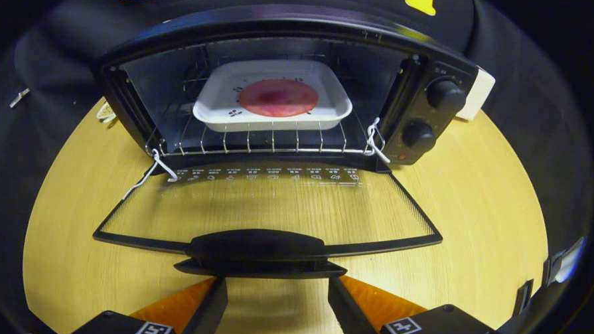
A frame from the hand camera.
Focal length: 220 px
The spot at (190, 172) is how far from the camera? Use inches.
Somewhere near 9.2 in.

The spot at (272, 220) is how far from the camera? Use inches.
Somewhere near 8.1 in.

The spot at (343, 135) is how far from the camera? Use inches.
Somewhere near 8.8 in.

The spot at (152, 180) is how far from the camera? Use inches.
Somewhere near 8.7 in.

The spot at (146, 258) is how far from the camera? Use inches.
Somewhere near 6.4 in.

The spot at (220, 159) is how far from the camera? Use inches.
Somewhere near 9.0 in.

